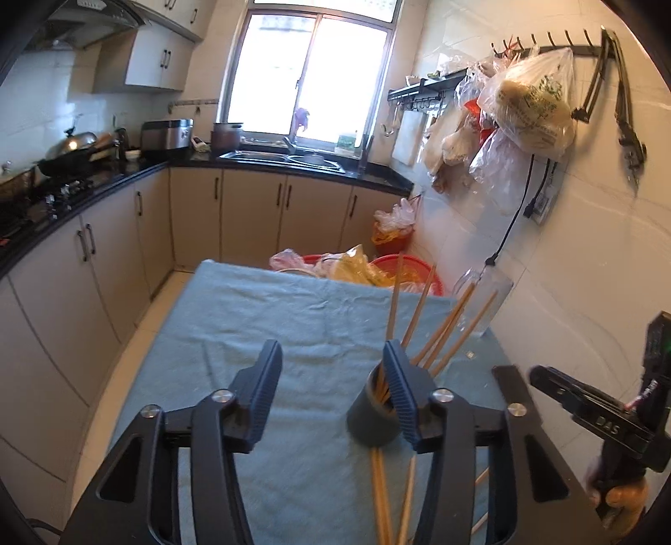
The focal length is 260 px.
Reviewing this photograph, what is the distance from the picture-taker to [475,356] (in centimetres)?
46.2

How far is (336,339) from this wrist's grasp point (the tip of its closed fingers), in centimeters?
31.0

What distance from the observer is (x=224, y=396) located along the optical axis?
0.077m

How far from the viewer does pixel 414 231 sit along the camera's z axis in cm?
129.3

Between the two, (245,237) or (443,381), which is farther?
(245,237)

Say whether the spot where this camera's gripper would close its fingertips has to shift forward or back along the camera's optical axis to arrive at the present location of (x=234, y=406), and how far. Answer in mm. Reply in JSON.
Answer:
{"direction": "back", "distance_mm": 55}

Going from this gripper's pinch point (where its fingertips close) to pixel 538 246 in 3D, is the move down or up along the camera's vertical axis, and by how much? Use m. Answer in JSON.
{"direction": "up", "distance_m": 0.122}

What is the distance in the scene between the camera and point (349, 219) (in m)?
1.457

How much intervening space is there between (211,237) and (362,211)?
36.46 inches

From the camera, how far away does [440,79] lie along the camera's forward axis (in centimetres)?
80.2

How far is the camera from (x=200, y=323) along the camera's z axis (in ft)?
1.255

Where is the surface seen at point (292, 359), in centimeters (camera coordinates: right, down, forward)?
(-6.3, 12.2, 37.7)

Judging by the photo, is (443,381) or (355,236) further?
(355,236)

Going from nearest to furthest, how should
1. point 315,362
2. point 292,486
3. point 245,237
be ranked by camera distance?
1. point 292,486
2. point 315,362
3. point 245,237

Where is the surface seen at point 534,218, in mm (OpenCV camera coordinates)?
(545, -166, 528)

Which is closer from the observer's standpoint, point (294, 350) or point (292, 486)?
point (292, 486)

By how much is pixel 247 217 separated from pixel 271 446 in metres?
1.344

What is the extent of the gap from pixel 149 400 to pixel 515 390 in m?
0.618

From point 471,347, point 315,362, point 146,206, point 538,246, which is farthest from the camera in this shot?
point 146,206

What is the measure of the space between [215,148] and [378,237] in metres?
1.227

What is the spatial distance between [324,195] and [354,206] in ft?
0.599

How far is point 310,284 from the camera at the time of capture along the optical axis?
550 mm

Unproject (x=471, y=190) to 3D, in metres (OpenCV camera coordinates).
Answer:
(0.521, -0.333, 0.834)

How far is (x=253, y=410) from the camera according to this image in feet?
0.243

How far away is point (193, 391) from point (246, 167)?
1.250 m

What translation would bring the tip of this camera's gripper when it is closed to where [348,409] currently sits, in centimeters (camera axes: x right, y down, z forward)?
(2.1, 13.9, 18.4)

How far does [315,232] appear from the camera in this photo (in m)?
1.488
